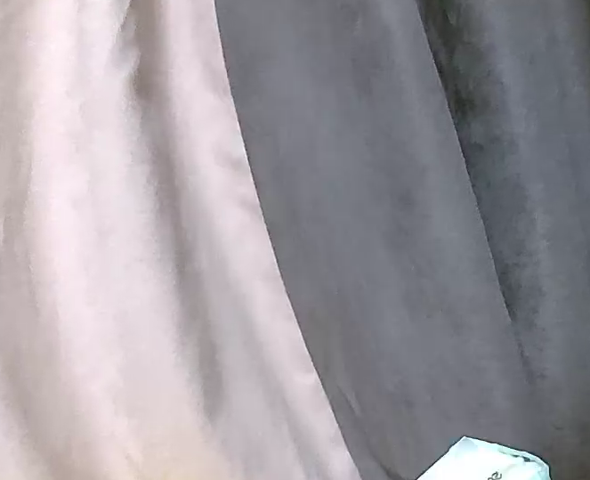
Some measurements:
The curtains near <449, 167> — depth? Answer in m. Roughly is fine.
0.33 m.
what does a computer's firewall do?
filters network traffic to block unwanted connections
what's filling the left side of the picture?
pale pinkish-beige draped fabric, like a curtain
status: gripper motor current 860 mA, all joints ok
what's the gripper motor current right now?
the gripper motor current is 860 mA.
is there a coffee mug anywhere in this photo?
no, there's no mug
what is distance of the surface at <181, 419> to the camera
Answer in m. Roughly is fine.
Roughly 0.37 m from the viewpoint.
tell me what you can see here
there's pale pinkish-beige fabric hanging on the left, dark grey fabric on the right, and part of a whitish-teal object poking in at the bottom right.
